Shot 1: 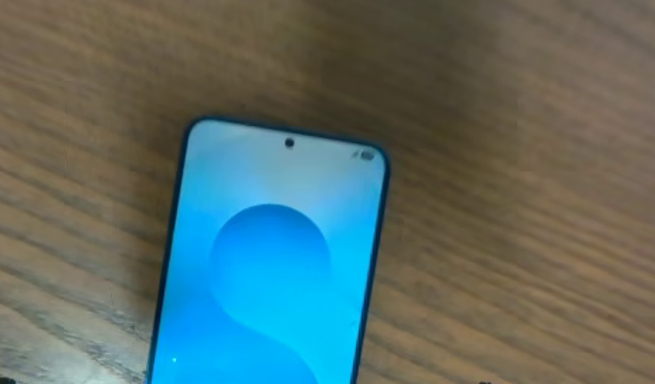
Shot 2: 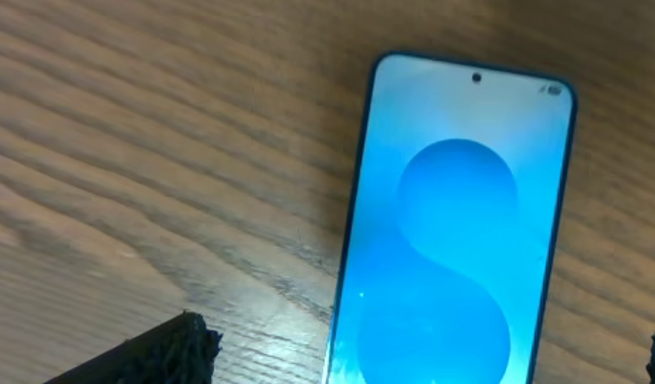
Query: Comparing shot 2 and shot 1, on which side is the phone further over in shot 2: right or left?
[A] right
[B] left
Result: [A]
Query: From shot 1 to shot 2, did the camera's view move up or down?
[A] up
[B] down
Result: [B]
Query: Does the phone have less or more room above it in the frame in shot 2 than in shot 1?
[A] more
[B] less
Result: [B]
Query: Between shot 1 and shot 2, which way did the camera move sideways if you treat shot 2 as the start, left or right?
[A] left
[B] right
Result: [B]
